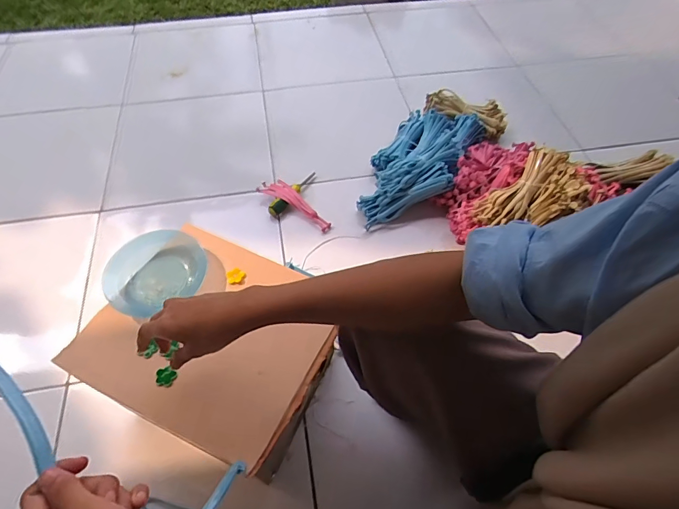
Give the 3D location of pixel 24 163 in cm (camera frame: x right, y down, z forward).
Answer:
(-88.4, -25.7, 116.6)

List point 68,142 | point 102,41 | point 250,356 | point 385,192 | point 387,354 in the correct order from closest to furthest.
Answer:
point 387,354 → point 250,356 → point 385,192 → point 68,142 → point 102,41

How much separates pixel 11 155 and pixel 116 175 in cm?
72.0

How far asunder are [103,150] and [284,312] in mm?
1130

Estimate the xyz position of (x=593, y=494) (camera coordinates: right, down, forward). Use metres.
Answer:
(0.132, 0.124, 0.215)

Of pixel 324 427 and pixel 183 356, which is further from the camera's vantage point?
pixel 324 427

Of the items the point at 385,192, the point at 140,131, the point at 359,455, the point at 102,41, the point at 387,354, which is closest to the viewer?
the point at 387,354

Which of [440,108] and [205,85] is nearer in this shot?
[440,108]

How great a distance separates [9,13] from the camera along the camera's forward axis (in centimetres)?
172.6

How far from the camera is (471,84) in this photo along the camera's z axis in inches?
47.82

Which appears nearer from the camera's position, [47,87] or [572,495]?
[572,495]

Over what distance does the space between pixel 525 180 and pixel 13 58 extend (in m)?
1.534

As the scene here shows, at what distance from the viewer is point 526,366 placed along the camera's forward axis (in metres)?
0.411

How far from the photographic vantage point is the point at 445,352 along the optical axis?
1.281ft

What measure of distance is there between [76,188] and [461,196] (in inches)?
44.92

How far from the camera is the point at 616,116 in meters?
1.406

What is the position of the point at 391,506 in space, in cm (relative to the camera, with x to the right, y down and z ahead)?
(8.0, 38.5, 63.4)

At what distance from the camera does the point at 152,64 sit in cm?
139.0

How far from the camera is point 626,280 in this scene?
240 millimetres

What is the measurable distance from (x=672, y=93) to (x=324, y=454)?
159.3cm

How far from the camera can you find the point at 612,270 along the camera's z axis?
0.244m

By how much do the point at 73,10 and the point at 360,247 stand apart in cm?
176.4

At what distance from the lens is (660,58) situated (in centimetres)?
129.6
